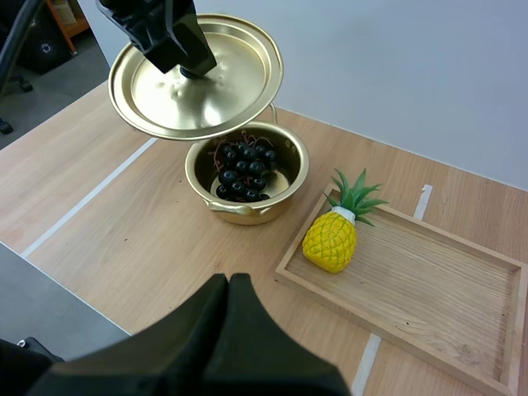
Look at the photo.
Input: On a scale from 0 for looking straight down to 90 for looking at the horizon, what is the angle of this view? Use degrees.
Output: 38
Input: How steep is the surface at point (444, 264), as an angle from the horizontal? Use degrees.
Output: 1
